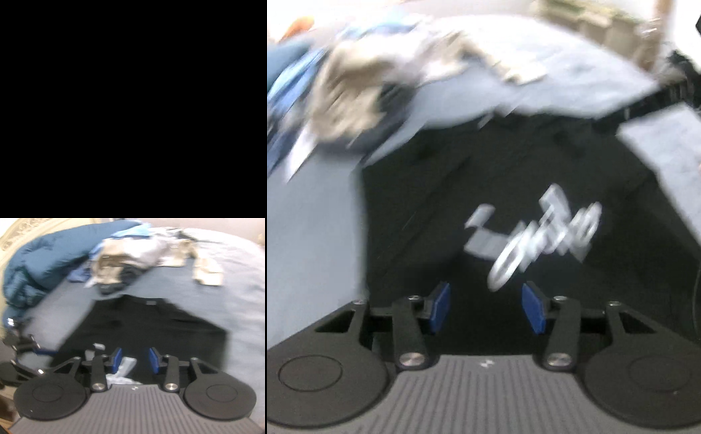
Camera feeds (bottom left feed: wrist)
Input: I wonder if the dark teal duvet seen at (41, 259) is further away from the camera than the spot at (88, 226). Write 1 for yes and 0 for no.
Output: 0
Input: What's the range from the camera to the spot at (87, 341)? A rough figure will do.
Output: 349 mm
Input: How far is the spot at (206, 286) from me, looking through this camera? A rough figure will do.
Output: 360 mm
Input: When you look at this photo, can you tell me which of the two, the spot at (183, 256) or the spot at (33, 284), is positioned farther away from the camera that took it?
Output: the spot at (33, 284)
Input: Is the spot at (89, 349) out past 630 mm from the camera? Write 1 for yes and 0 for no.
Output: 0
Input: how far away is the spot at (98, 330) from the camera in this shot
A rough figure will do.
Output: 365 mm
